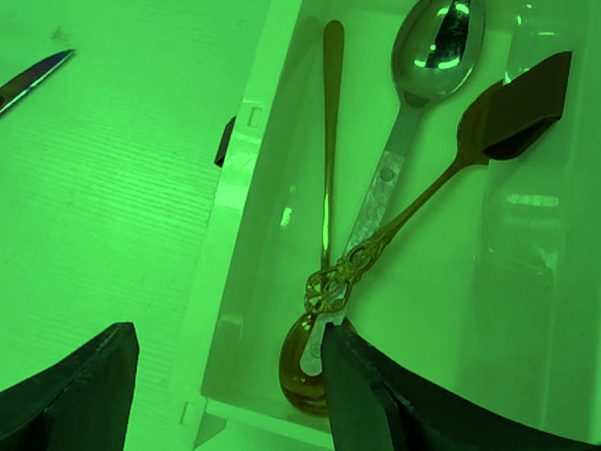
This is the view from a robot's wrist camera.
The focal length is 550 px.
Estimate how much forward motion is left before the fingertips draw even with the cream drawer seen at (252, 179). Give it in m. 0.090 m
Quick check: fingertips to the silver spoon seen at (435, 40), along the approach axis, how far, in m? 0.173 m
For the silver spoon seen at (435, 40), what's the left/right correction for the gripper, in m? right 0.101 m
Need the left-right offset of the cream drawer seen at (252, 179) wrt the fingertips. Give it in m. right 0.010 m
